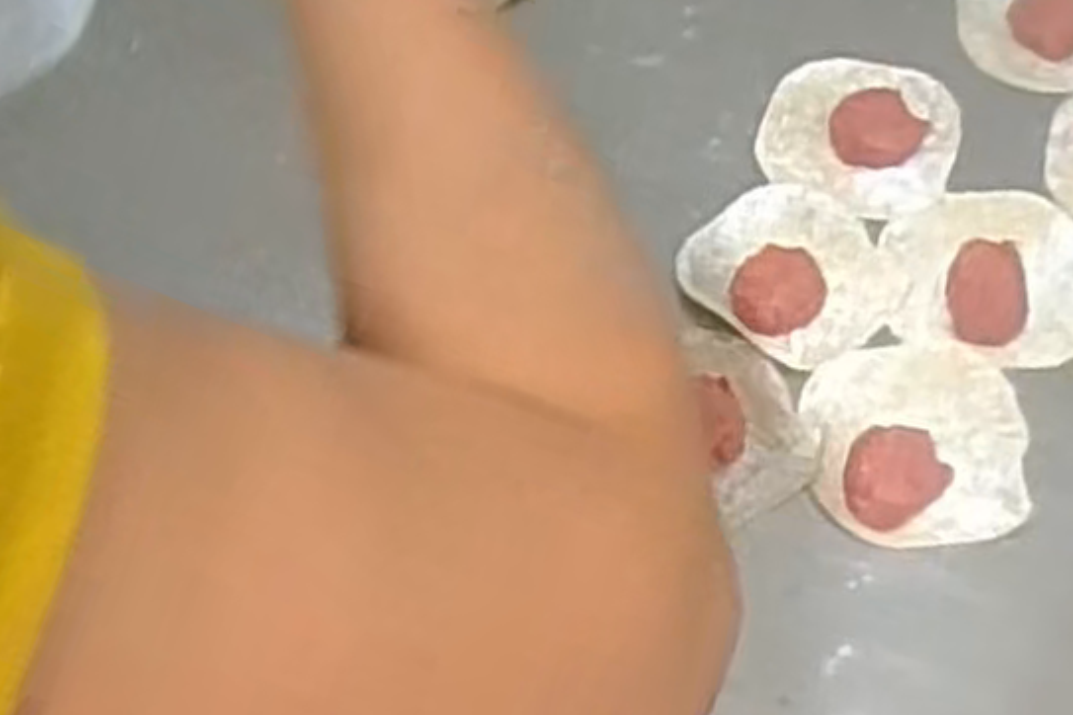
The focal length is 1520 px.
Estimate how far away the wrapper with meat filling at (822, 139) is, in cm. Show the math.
Endpoints: (754, 139), (960, 139)
Real size: about 8.7 cm
Size in the image = 960 - 754 = 206 px
Distance from the camera = focal length * real size / size in the image = 1520 * 8.7 / 206 = 64.2 cm
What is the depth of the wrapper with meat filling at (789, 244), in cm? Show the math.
Endpoints: (715, 216), (875, 334)
Real size: about 7.9 cm
Size in the image = sqrt((875 - 715)^2 + (334 - 216)^2) = 199 px
Distance from the camera = focal length * real size / size in the image = 1520 * 7.9 / 199 = 60.3 cm
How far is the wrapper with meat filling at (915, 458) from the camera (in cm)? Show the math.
Endpoints: (801, 414), (1023, 414)
Real size: about 8.1 cm
Size in the image = 1023 - 801 = 222 px
Distance from the camera = focal length * real size / size in the image = 1520 * 8.1 / 222 = 55.5 cm
